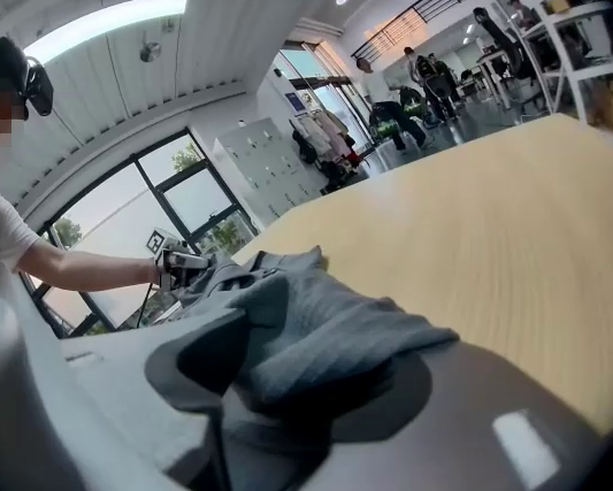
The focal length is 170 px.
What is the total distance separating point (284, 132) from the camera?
268.9 centimetres

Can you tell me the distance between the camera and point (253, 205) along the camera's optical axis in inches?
87.06

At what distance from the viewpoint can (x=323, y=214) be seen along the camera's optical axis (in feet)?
1.638

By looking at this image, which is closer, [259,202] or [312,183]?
[259,202]

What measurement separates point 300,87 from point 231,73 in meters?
2.248

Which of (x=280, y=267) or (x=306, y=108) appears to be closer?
(x=280, y=267)

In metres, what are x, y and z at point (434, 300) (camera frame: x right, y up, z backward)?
(0.103, -0.046, -0.124)

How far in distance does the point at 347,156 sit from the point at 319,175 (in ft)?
2.390

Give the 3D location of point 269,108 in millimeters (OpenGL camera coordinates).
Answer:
(-618, 2487, -2542)

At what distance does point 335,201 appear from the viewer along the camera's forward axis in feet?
1.778

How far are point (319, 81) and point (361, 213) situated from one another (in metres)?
5.730

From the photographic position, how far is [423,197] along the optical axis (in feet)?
0.832

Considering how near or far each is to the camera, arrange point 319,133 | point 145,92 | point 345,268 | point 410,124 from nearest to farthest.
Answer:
point 345,268
point 145,92
point 410,124
point 319,133

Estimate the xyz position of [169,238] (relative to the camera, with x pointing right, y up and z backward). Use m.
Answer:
(-0.336, 0.010, -0.351)

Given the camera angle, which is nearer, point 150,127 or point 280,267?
point 280,267

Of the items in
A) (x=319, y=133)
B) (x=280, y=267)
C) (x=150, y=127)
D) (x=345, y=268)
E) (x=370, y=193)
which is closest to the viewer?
(x=345, y=268)

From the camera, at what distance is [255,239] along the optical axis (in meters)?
0.784

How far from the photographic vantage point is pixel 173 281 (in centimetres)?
35.6

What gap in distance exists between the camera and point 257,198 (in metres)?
2.004

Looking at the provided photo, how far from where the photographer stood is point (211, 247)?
91.81 inches

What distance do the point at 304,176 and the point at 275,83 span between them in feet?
7.770

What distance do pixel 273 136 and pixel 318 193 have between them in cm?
105.8

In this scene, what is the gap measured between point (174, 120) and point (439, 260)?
3065 mm
